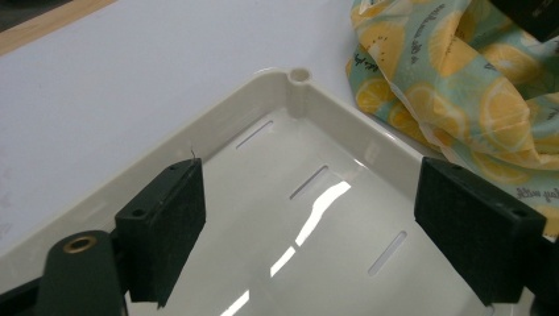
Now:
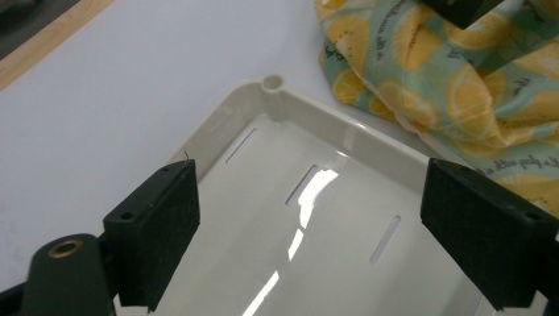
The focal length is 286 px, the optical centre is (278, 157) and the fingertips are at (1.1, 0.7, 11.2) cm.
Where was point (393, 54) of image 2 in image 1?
[429, 58]
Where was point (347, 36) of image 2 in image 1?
[381, 41]
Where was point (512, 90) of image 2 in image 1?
[546, 114]
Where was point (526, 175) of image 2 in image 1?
[549, 208]
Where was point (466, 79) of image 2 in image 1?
[502, 90]
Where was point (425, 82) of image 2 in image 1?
[457, 90]
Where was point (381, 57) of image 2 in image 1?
[416, 60]
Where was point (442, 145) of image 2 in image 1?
[462, 161]
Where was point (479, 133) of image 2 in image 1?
[511, 145]
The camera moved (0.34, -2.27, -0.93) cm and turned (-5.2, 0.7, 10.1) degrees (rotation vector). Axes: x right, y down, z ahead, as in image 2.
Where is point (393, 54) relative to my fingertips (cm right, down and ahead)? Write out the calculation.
Same point in image 1: (429, 58)
Lens distortion: small
With the camera's turn undone = (429, 58) rotated by (5.2, -0.7, -10.1) degrees = (408, 3)
Disparity in y = 3 - 54 = -51 px
Pixels from centre = 3 - 157 = -154 px
Depth = (focal length × move down - pixels from centre × move ahead) / disparity = (286 × (-2.27) - (-154) × (-0.93)) / (-51) = (-649.22 - 143.22) / (-51) = -792.44 / (-51) = 15.5 cm
Right of the camera = (x - centre x) × depth / focal length = (393 - 278) × 15.5 / 286 = 6.2 cm
Down from the camera = (y - centre y) × depth / focal length = (54 - 157) × 15.5 / 286 = -5.6 cm
From the fingertips = (right, down, depth) - fingertips = (6.2, -5.6, 15.5) - (1.1, 0.7, 11.2) = (5.1, -6.3, 4.3) cm
Between the fingers? no
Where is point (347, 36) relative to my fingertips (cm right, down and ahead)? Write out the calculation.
Same point in image 1: (381, 41)
Lens distortion: small
With the camera's turn undone = (381, 41) rotated by (5.2, -0.7, -10.1) degrees = (357, -7)
Disparity in y = -7 - 36 = -43 px
Pixels from centre = -7 - 157 = -164 px
Depth = (focal length × move down - pixels from centre × move ahead) / disparity = (286 × (-2.27) - (-164) × (-0.93)) / (-43) = (-649.22 - 152.52) / (-43) = -801.74 / (-43) = 18.6 cm
Right of the camera = (x - centre x) × depth / focal length = (347 - 278) × 18.6 / 286 = 4.5 cm
Down from the camera = (y - centre y) × depth / focal length = (36 - 157) × 18.6 / 286 = -7.9 cm
From the fingertips = (right, down, depth) - fingertips = (4.5, -7.9, 18.6) - (1.1, 0.7, 11.2) = (3.4, -8.6, 7.4) cm
Between the fingers? no
